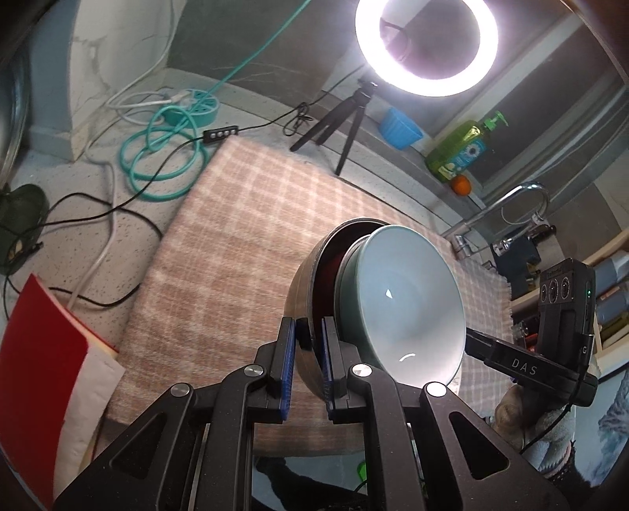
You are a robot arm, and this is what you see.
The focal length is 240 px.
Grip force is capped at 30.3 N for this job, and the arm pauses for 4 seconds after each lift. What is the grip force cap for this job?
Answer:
30.3 N
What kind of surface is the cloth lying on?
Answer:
It is lying on a pale, speckled countertop.
What's the camera depth reading for the checked cloth at (244,220)? No need to be exact.
Answer:
Estimated at 0.28 metres.
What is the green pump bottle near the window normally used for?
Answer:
It is normally used to dispense liquid soap or detergent.
What's the z-distance of the pale teal bowl at (405,299) from the camera? No need to be exact.
Answer:
It's about 0.16 metres away.
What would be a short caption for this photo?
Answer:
Gripper holding stacked bowls
